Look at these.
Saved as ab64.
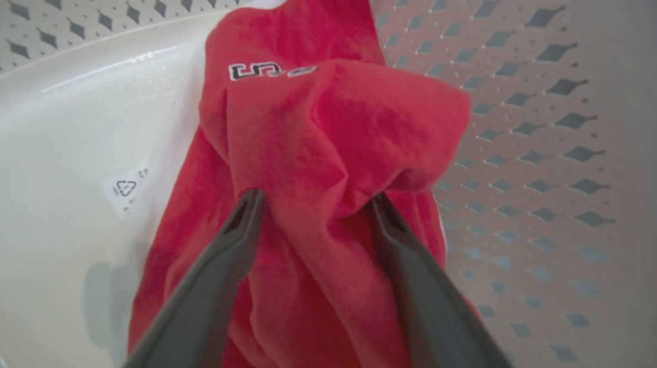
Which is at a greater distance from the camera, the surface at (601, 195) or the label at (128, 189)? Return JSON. {"estimate": "label at (128, 189)"}
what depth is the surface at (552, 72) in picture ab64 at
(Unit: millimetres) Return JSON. {"estimate_mm": 77}
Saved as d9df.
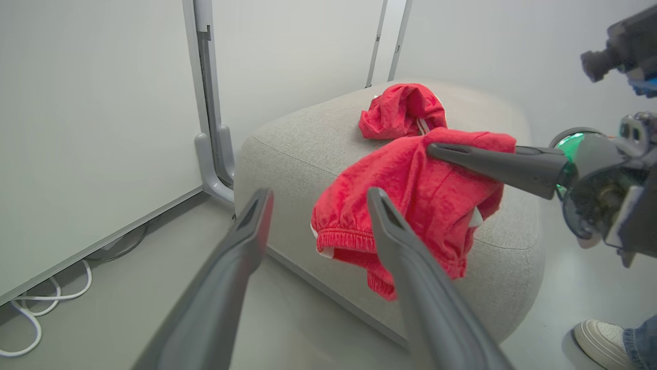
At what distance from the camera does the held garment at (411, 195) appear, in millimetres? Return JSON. {"estimate_mm": 185}
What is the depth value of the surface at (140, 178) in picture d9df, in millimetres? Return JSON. {"estimate_mm": 578}
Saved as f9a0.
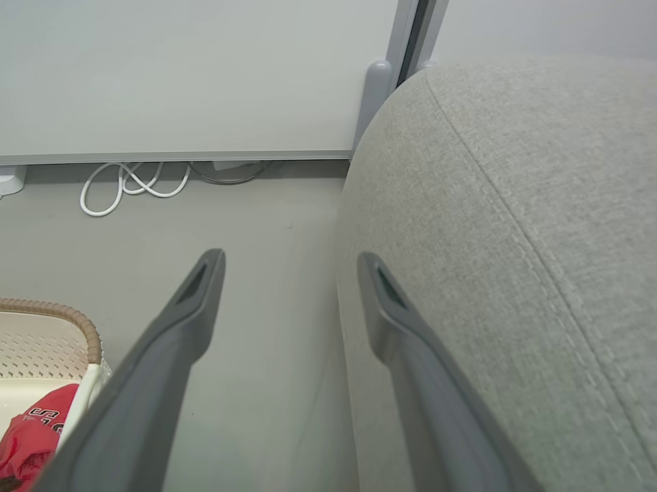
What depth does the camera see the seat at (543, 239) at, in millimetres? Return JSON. {"estimate_mm": 144}
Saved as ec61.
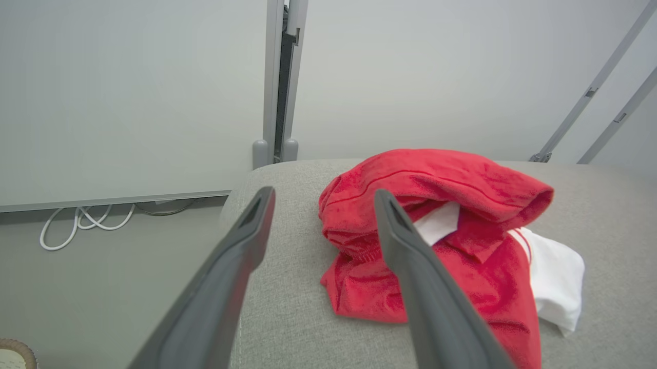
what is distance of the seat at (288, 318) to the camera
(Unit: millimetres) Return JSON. {"estimate_mm": 202}
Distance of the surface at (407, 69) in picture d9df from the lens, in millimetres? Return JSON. {"estimate_mm": 1341}
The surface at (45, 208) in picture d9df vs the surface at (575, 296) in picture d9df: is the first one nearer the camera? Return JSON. {"estimate": true}
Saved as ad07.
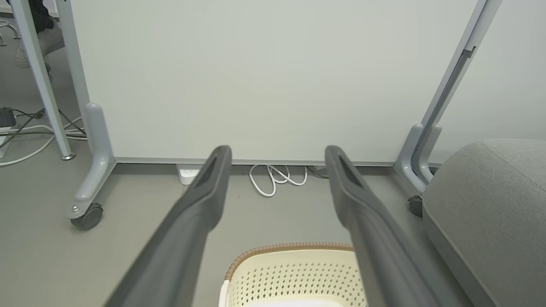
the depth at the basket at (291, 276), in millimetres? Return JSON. {"estimate_mm": 507}
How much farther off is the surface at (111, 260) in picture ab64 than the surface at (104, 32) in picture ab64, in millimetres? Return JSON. {"estimate_mm": 21}
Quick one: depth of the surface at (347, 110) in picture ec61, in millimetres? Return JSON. {"estimate_mm": 644}
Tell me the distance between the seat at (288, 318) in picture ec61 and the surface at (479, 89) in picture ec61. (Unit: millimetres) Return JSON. {"estimate_mm": 777}
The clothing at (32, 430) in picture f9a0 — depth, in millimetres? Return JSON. {"estimate_mm": 249}
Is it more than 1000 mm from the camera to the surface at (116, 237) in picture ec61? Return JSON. {"estimate": false}
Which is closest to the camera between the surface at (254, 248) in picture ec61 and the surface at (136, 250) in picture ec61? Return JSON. {"estimate": "surface at (254, 248) in picture ec61"}
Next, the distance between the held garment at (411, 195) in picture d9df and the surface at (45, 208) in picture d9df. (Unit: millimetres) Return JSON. {"estimate_mm": 636}
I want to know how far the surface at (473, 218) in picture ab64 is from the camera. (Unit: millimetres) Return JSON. {"estimate_mm": 118}
